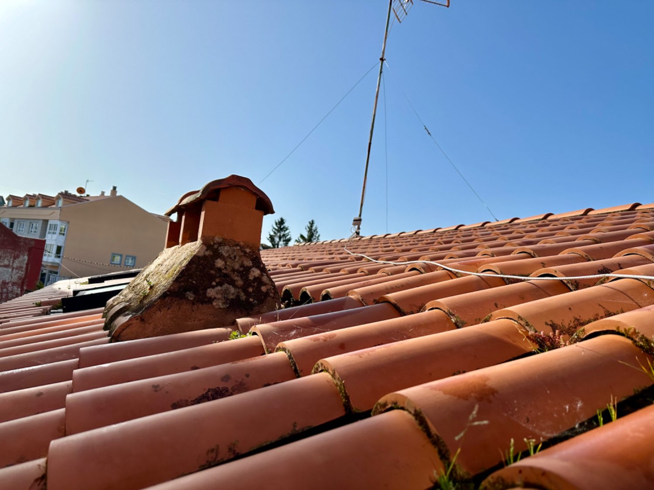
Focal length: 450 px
### Does a 32cm opening suffice to grasp the clay chimney across its width? Answer yes or no.
no

### How far does the camera sit from the chimney cap in cm?
approx. 193cm

### What's the camera's distance to the clay chimney in cm?
approx. 184cm

